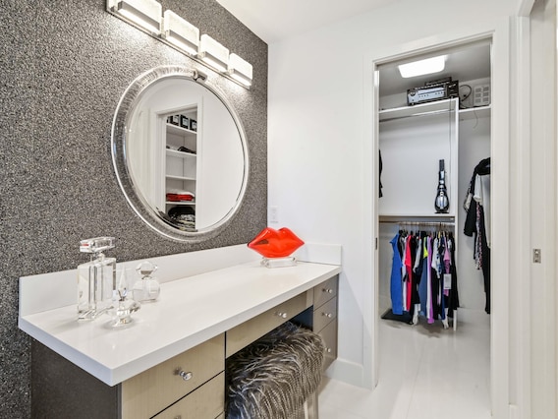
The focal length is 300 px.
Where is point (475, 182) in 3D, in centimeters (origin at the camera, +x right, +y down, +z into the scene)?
(185, -25, 275)

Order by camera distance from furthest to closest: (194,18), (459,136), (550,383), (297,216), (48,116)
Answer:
(459,136)
(297,216)
(194,18)
(550,383)
(48,116)

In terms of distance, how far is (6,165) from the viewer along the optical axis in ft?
3.36

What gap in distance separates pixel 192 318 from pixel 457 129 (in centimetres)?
275

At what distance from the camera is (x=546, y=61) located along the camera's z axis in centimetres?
141

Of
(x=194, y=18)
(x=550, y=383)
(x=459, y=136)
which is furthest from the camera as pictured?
(x=459, y=136)

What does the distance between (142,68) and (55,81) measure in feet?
1.34

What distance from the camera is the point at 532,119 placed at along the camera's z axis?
143 centimetres

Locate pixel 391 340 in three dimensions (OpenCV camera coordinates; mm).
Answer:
(973, 1133, 2543)

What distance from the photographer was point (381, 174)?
10.8 ft

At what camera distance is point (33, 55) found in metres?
1.09

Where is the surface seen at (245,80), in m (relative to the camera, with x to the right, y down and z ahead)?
(-0.23, -0.88, 2.01)

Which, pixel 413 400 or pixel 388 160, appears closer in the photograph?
pixel 413 400

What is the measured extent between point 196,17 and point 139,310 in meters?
1.61

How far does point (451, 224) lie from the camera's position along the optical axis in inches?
118

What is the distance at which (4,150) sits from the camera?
1.02 meters

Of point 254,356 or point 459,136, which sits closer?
point 254,356

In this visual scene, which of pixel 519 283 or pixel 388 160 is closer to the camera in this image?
pixel 519 283

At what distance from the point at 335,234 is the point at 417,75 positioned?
6.20 feet

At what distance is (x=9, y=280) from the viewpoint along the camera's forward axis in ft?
3.37

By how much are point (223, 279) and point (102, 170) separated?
77 centimetres

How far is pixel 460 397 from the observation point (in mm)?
1743

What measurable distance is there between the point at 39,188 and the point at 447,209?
10.0 ft
